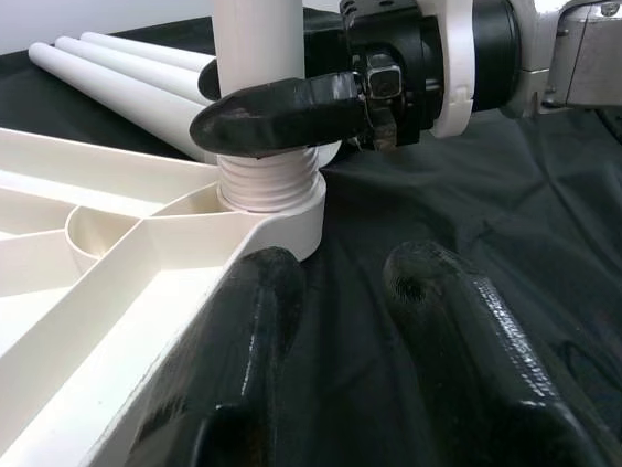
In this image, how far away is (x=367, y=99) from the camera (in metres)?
0.169

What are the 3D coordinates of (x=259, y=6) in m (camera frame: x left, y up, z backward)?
(0.019, 0.085, -0.165)

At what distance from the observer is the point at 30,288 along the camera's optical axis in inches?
7.88

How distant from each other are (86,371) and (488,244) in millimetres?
182

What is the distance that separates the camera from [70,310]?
0.501ft

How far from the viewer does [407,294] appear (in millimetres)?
87

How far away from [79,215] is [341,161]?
0.156 m

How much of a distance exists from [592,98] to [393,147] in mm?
81

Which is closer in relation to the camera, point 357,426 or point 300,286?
point 300,286

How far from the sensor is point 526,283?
200 mm

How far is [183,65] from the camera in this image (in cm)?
37.0

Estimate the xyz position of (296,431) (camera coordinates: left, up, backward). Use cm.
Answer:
(0.5, -6.3, -14.4)

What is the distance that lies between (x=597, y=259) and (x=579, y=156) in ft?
0.355

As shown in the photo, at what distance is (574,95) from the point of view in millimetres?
180

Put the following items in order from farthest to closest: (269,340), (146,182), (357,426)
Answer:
(146,182) → (357,426) → (269,340)

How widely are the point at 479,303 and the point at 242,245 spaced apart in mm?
126

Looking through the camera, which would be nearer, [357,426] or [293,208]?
[357,426]

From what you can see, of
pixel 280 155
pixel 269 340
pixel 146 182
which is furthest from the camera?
pixel 146 182

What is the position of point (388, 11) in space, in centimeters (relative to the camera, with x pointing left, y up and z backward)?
(-2.9, 8.4, -16.7)

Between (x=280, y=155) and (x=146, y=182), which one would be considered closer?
(x=280, y=155)

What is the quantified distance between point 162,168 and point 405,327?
0.184 m

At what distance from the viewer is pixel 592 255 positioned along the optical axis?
0.220 metres

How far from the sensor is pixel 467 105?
6.96 inches
